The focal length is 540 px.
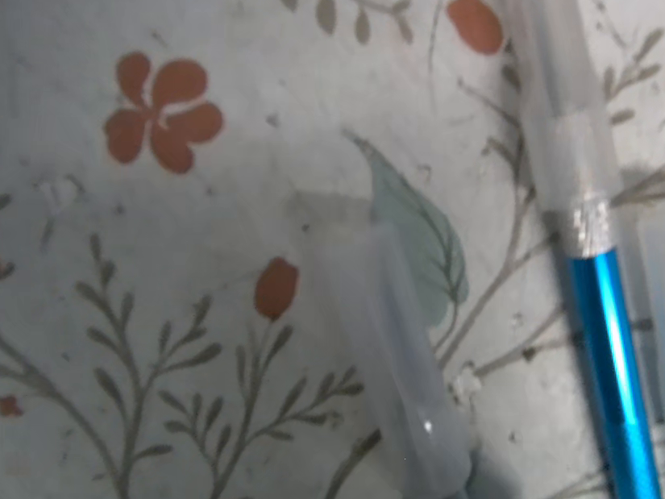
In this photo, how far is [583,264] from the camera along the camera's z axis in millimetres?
76

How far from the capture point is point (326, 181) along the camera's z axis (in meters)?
0.085

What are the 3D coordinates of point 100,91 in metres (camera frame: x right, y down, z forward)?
(-0.032, -0.021, 0.086)

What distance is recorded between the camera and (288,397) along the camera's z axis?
0.093m

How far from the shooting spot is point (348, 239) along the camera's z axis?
8.7 centimetres

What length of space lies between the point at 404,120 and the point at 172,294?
44 millimetres

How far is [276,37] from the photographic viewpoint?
82 millimetres

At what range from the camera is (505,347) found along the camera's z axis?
0.286 ft

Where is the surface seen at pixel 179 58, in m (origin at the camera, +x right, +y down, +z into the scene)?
(-0.021, -0.025, 0.084)

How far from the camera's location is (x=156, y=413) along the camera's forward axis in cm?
9.6

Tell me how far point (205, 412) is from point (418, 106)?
2.28 inches

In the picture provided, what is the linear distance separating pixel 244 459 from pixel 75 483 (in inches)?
1.10

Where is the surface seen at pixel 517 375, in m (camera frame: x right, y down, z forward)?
(0.032, 0.020, 0.088)

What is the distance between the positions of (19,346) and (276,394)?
0.040 meters

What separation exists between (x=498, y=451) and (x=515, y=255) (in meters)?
0.033

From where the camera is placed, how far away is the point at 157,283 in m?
0.091

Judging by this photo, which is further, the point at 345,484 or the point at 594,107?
the point at 345,484

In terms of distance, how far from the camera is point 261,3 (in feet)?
0.267

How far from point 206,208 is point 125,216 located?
0.039 ft
